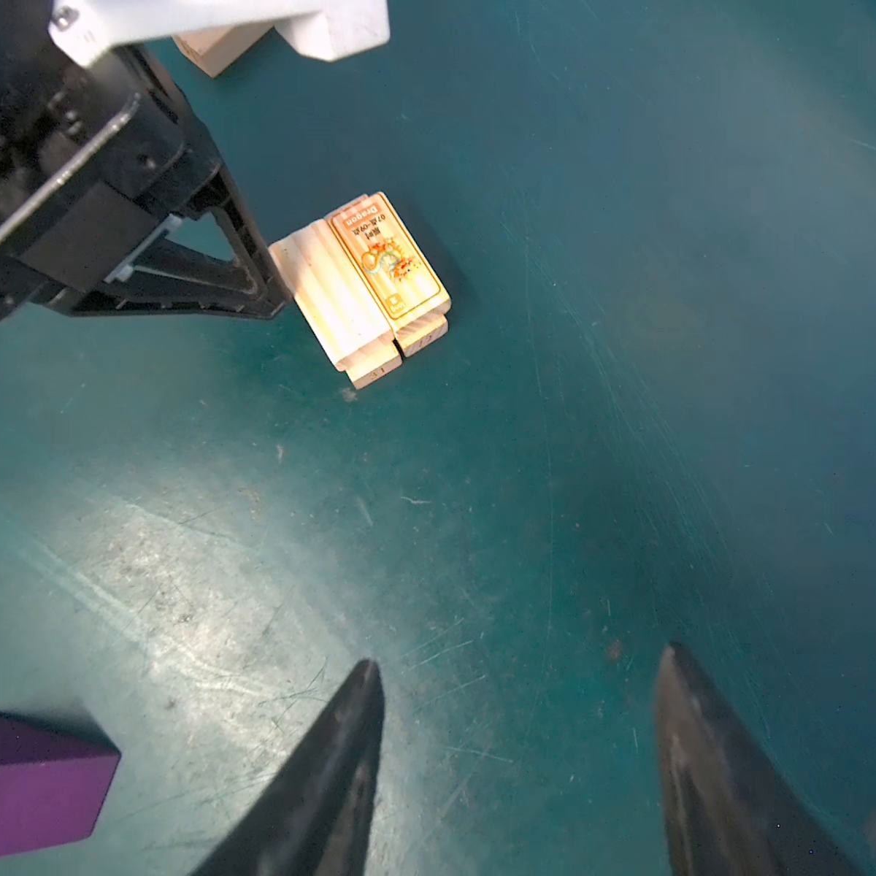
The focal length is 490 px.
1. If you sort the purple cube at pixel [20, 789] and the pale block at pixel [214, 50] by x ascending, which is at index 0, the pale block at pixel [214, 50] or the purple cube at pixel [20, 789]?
the purple cube
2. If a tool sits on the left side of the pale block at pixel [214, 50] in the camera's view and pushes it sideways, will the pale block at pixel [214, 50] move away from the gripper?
no
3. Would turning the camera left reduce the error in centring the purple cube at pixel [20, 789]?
yes
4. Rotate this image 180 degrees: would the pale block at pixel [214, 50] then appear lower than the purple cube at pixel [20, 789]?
yes
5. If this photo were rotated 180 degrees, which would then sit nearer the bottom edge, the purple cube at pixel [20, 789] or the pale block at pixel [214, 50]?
the pale block
